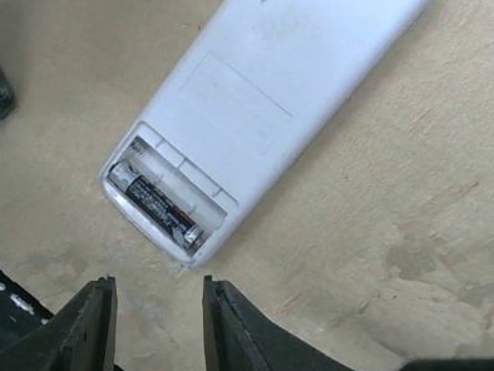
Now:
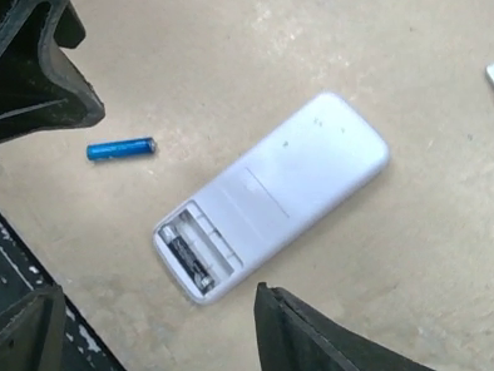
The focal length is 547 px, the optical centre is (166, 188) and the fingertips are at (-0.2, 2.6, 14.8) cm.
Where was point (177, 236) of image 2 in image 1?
[136, 177]
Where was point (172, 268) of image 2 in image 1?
[138, 225]
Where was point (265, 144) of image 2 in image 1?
[232, 6]
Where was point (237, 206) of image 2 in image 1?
[209, 115]
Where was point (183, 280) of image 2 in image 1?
[158, 239]
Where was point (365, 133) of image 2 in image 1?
out of view
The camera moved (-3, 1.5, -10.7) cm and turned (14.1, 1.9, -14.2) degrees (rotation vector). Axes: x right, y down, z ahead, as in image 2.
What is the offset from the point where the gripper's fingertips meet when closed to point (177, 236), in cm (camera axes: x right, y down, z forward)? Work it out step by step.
Same point in image 1: (136, 177)
Lens distortion: small
Without the rotation = (136, 177) rotated by (-14.1, -1.9, 14.2) degrees = (104, 303)
Parallax in x = 104 - 177 = -73 px
Pixels from centre = 104 - 166 = -62 px
Depth = (focal length * move right - pixels from centre * move ahead) / parallax = (547 * (-3) - (-62) * (-10.7)) / (-73) = (-1641 - 663.4) / (-73) = -2304.4 / (-73) = 31.6 cm
Right of the camera = (x - centre x) * depth / focal length = (177 - 166) * 31.6 / 547 = 0.6 cm
Down from the camera = (y - centre y) * depth / focal length = (236 - 188) * 31.6 / 547 = 2.8 cm
Offset = (right, down, depth) - fingertips = (0.6, 2.8, 31.6) - (-0.2, 2.6, 14.8) = (0.8, 0.2, 16.8) cm
Between the fingers? no
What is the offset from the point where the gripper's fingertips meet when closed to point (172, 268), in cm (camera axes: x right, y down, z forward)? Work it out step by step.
Same point in image 1: (138, 225)
Lens distortion: small
Without the rotation = (138, 225) rotated by (-14.1, -1.9, 14.2) degrees = (92, 353)
Parallax in y = 353 - 268 = 85 px
Pixels from centre = 353 - 188 = 165 px
Depth = (focal length * move down - pixels from centre * move ahead) / parallax = (547 * 1.5 - 165 * (-10.7)) / 85 = (820.5 - (-1765.5)) / 85 = 2586 / 85 = 30.4 cm
Right of the camera = (x - centre x) * depth / focal length = (172 - 166) * 30.4 / 547 = 0.3 cm
Down from the camera = (y - centre y) * depth / focal length = (268 - 188) * 30.4 / 547 = 4.4 cm
Offset = (right, down, depth) - fingertips = (0.3, 4.4, 30.4) - (-0.2, 2.6, 14.8) = (0.5, 1.8, 15.6) cm
Between the fingers? no
